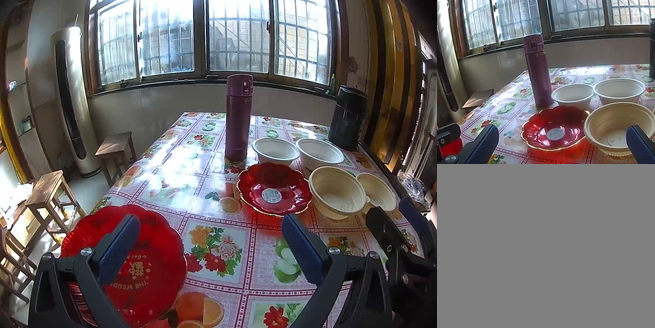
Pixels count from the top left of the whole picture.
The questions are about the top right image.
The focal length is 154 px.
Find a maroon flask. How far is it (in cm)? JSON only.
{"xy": [537, 71], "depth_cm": 45.3}
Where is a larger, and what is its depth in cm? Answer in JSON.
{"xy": [619, 90], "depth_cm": 46.6}
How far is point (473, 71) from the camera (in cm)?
185.8
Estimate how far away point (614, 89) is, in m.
0.470
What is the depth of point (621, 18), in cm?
143.5
